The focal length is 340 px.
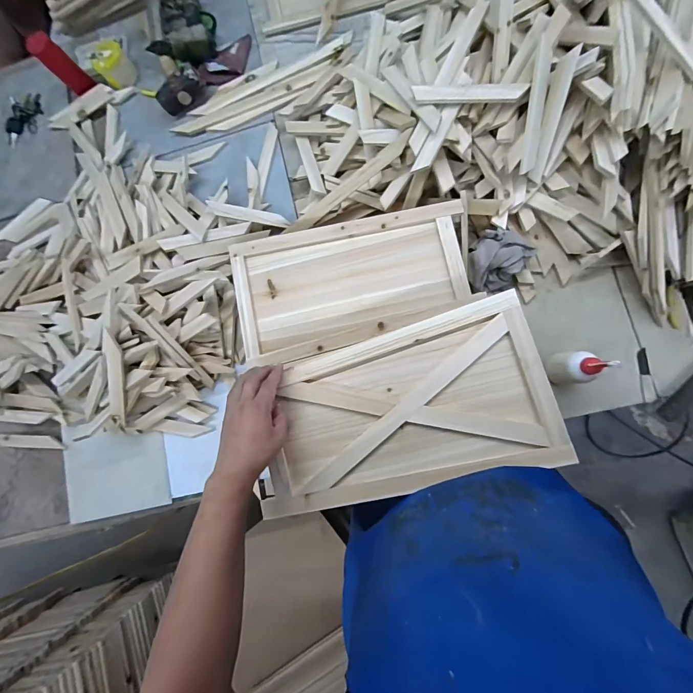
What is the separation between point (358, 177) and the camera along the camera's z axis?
688mm

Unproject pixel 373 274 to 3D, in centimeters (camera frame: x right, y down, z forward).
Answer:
(5.1, -13.4, 64.2)

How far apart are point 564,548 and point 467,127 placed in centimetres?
66.3

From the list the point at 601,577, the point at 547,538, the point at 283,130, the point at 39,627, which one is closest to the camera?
the point at 601,577

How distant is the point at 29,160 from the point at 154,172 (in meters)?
0.368

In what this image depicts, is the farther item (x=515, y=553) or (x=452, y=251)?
(x=452, y=251)

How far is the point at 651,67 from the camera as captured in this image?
601mm

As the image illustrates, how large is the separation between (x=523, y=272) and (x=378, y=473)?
483mm

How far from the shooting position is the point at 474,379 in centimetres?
50.4

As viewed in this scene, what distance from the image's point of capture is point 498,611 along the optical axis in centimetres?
25.3

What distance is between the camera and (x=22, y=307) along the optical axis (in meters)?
0.826

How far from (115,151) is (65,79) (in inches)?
8.18

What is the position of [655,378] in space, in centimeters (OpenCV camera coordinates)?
(57.9, 6.0, 64.2)

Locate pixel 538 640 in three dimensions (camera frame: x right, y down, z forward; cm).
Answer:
(12.7, 19.4, 22.7)

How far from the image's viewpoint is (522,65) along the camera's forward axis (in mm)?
576

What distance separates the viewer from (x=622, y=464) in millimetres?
1222

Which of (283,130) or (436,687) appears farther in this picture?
(283,130)

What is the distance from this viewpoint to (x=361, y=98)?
0.676m

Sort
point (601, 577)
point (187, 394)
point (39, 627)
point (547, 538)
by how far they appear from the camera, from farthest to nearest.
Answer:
point (39, 627), point (187, 394), point (547, 538), point (601, 577)

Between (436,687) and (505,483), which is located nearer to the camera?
(436,687)

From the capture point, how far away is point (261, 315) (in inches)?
26.16

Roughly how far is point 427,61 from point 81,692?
1.648m

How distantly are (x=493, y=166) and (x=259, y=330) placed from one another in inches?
20.54
